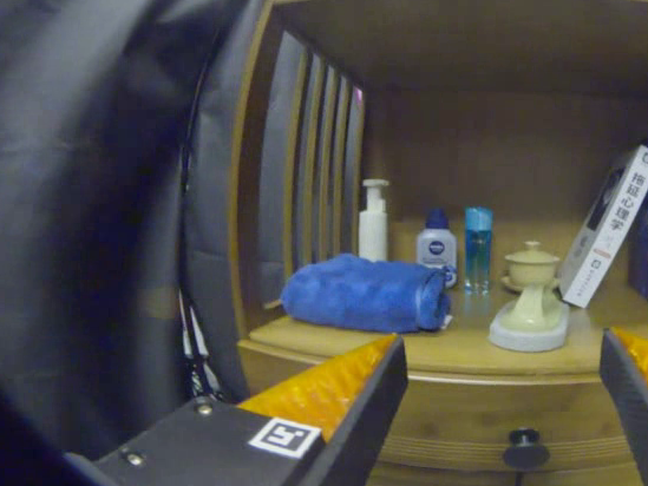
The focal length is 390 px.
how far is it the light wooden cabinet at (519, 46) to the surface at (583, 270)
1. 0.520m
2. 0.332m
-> 2. 0.332m
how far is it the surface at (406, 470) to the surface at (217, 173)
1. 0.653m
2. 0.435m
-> 1. 0.653m
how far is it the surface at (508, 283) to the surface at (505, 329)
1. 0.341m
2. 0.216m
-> 2. 0.216m
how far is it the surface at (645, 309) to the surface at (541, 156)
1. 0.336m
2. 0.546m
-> 1. 0.336m
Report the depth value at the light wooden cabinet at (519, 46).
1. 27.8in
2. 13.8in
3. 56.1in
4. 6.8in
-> 2. 13.8in
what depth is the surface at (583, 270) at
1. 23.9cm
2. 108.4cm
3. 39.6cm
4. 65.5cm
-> 3. 39.6cm
